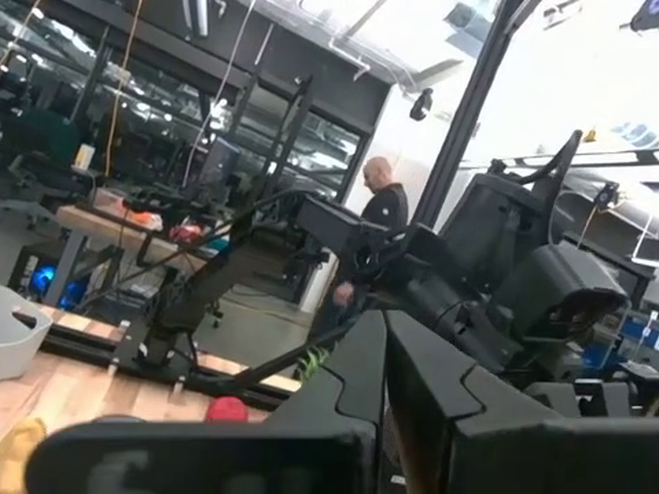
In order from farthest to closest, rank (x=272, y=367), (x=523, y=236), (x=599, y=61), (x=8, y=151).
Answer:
1. (x=8, y=151)
2. (x=599, y=61)
3. (x=272, y=367)
4. (x=523, y=236)

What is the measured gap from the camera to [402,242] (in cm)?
33.7

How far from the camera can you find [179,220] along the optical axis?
2.127 metres

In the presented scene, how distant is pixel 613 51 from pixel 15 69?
192.59 inches

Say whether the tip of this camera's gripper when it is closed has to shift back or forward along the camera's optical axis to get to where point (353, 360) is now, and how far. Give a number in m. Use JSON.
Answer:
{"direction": "back", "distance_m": 0.032}

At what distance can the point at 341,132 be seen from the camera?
4.914 meters

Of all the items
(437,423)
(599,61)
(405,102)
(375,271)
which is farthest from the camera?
(405,102)

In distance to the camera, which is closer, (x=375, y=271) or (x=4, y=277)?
(x=375, y=271)

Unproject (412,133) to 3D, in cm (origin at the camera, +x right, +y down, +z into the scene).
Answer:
(92.2, -125.3, 490.2)

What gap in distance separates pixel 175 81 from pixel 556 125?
3.569 m

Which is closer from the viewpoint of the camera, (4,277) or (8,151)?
(4,277)

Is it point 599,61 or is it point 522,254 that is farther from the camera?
point 599,61

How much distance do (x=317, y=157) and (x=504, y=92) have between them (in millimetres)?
2030

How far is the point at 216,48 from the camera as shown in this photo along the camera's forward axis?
450.8 centimetres

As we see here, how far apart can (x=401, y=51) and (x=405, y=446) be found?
4.672 metres

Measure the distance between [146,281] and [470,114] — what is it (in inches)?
115.76

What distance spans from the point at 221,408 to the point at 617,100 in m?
3.769

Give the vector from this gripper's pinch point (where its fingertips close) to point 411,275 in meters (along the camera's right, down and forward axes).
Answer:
(0.048, 0.001, 0.227)

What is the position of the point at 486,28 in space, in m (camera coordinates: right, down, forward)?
(1.040, -1.448, 2.896)

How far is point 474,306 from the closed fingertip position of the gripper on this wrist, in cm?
18.0

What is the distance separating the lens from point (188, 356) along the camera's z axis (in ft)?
2.605

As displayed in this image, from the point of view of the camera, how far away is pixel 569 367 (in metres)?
0.244

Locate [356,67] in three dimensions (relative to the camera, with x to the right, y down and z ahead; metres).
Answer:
(0.297, -1.961, 4.871)

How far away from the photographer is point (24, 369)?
618 millimetres

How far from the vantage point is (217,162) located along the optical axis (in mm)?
3646

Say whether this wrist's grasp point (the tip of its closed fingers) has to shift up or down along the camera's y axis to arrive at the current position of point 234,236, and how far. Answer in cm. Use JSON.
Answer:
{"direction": "up", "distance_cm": 3.3}

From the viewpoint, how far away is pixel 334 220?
17.24 inches
